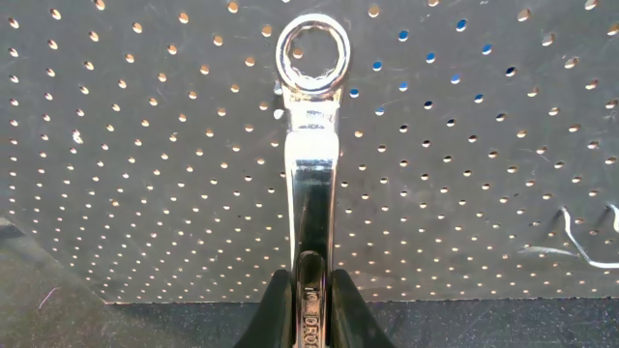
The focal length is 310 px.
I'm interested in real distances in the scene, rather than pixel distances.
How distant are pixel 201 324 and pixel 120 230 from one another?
133mm

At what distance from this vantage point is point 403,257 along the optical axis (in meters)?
0.258

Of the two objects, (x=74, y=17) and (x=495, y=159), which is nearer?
(x=74, y=17)

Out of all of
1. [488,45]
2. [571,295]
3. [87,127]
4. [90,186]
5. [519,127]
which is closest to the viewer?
[488,45]

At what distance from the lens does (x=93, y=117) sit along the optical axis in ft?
0.645

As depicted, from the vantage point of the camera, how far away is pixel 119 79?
17.8 centimetres

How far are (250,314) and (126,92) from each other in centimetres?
24.4

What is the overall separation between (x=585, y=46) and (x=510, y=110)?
0.039m

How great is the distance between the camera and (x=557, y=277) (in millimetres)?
256

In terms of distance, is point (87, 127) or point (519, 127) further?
point (87, 127)

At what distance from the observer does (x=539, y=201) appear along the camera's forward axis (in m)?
0.206

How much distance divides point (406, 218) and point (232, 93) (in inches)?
5.85

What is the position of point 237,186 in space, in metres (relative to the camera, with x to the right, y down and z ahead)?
(-0.046, 0.008, 0.223)

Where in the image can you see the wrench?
(311, 145)

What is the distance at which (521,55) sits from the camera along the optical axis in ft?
0.491

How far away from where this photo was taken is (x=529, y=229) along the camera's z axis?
0.224 meters

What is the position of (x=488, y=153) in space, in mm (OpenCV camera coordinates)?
(111, -13, 186)

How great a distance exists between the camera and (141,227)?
0.266 metres

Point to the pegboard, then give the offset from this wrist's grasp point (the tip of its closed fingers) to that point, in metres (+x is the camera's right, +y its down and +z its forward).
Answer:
(145, 145), offset (-0.105, -0.055, 0.111)
